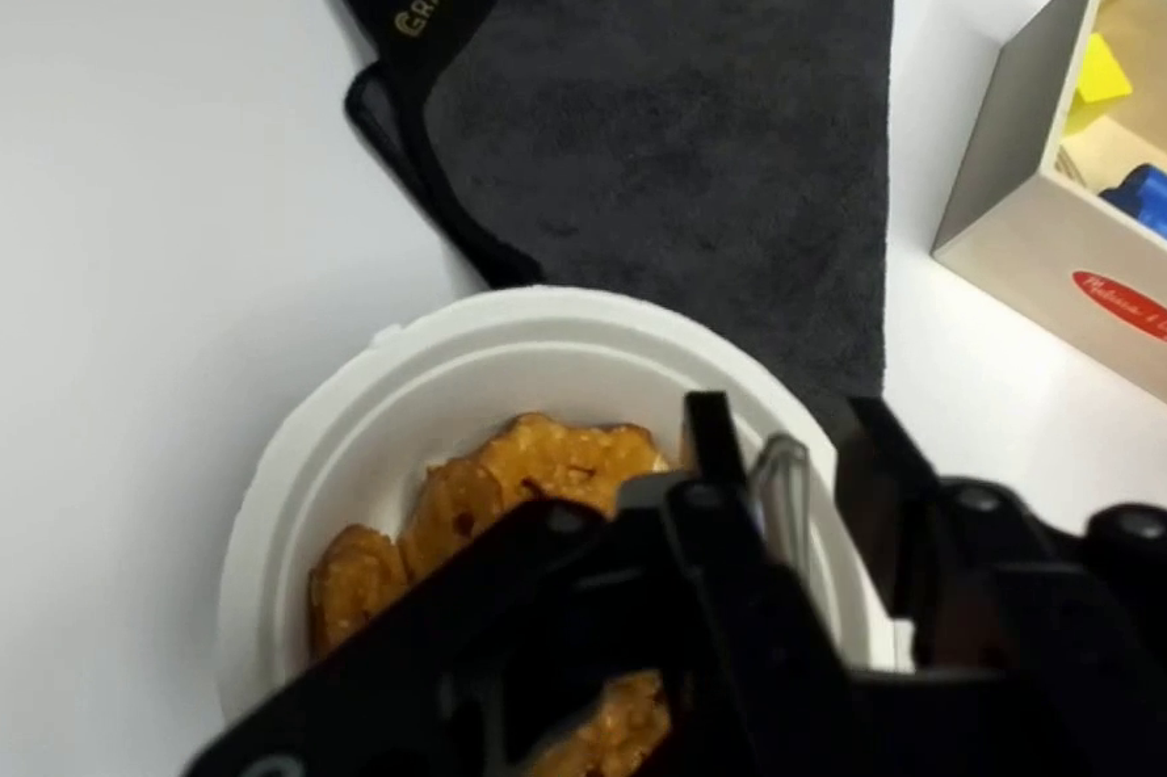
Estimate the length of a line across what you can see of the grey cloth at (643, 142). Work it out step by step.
True size ~ 18.0 cm
Edge pixels: (396, 135), (885, 149)
Apparent size = sqrt((885 - 396)**2 + (149 - 135)**2) = 489 px
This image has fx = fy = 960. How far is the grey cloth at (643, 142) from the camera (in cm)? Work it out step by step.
Distance from the camera = focal length * true size / apparent size = 960 * 18.0 / 489 = 35.3 cm
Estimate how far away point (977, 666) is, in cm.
10.6
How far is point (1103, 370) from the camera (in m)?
0.37
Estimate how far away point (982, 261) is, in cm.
35.7
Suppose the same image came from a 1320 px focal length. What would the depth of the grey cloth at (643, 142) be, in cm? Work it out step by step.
Distance from the camera = focal length * true size / apparent size = 1320 * 18.0 / 489 = 48.6 cm
